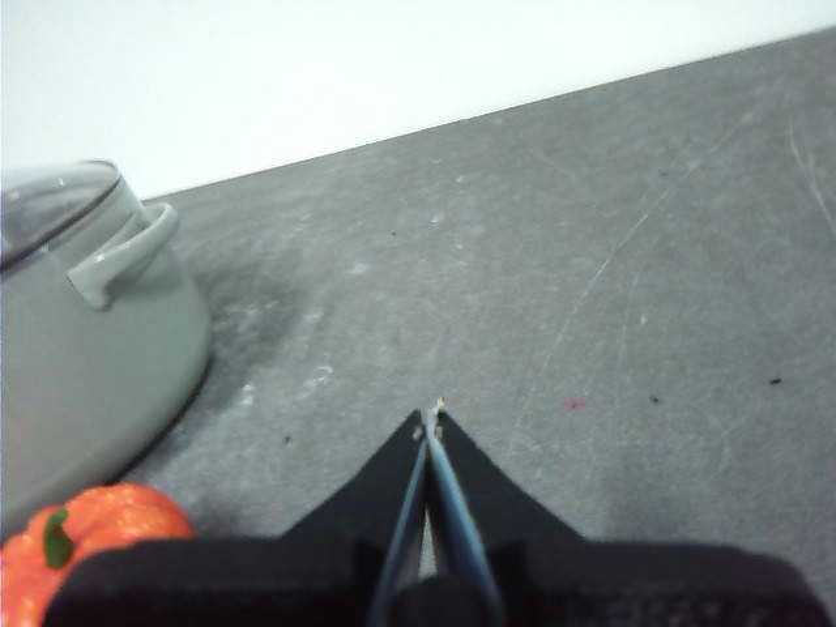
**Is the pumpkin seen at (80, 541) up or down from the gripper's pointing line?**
The gripper should go down.

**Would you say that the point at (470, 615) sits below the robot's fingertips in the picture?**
Yes.

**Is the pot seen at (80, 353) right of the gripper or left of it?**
Left, as far as I can tell.

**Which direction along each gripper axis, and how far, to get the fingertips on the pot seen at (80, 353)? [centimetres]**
Shift 17.4 cm left, 5.4 cm down and 15.4 cm forward.

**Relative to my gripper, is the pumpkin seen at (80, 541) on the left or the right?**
From what I can see, left.

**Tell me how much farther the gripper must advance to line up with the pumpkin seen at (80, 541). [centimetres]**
That'd be 7.0 cm.

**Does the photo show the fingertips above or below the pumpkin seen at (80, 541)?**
In the photo, the fingertips are above the pumpkin seen at (80, 541).

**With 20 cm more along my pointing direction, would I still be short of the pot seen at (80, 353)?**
No

